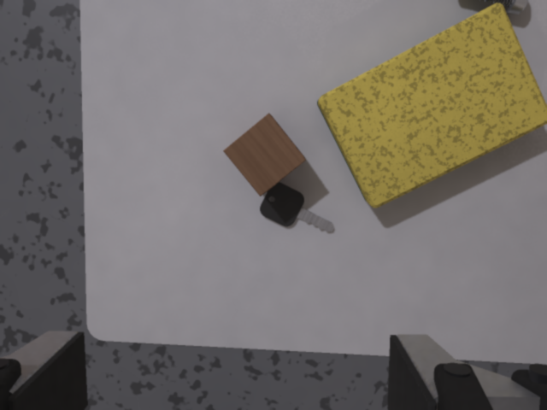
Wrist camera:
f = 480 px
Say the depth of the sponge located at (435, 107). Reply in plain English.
Roughly 27.0 centimetres from the viewpoint.
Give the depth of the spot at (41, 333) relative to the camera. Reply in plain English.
Its depth is about 32.9 centimetres.
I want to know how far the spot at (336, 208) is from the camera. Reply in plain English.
30.7 centimetres.
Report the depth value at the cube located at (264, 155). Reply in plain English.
27.0 centimetres from the camera.
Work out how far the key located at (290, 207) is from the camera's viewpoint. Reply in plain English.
Somewhere near 30.5 centimetres.
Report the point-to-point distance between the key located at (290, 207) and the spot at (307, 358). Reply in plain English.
roughly 10.4 centimetres
